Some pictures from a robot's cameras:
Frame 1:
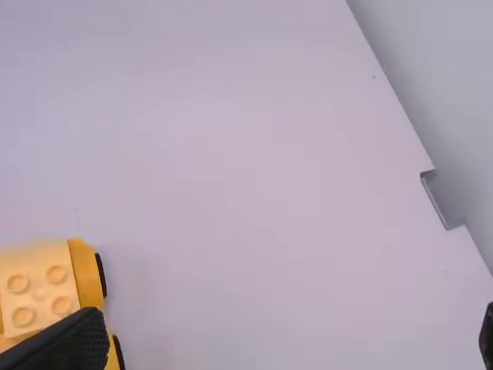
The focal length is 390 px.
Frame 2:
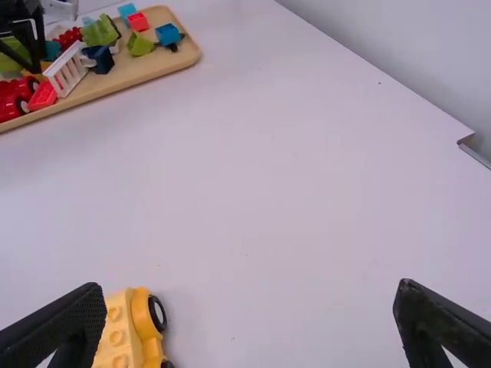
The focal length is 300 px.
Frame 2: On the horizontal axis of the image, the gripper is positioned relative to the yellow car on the right.
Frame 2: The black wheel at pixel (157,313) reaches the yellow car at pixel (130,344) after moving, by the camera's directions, 0.8 cm left, 0.6 cm down and 3.3 cm back.
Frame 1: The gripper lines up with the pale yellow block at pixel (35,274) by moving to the left.
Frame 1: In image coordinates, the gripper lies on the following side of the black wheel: right.
